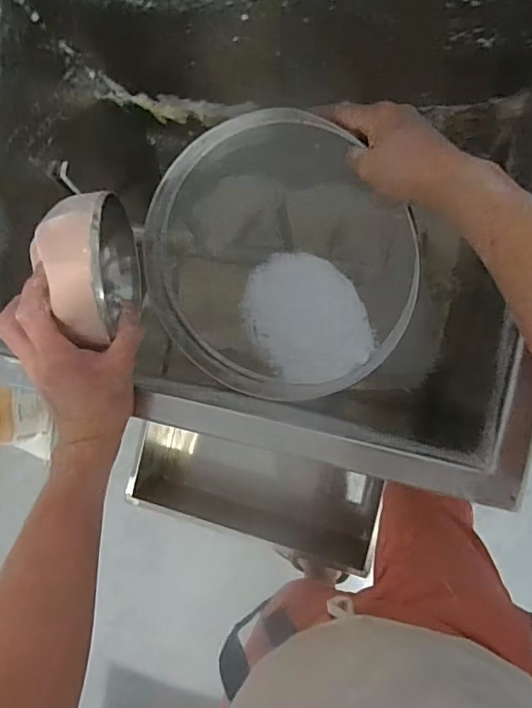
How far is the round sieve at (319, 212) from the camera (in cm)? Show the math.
Opposite edges: (281, 108), (281, 402)
Actual span ≈ 32.5 cm
Span in the image = 402 - 108 = 294 px
Focal length ≈ 510 px
Distance = focal length · actual span / span in the image = 510 · 32.5 / 294 = 56.4 cm
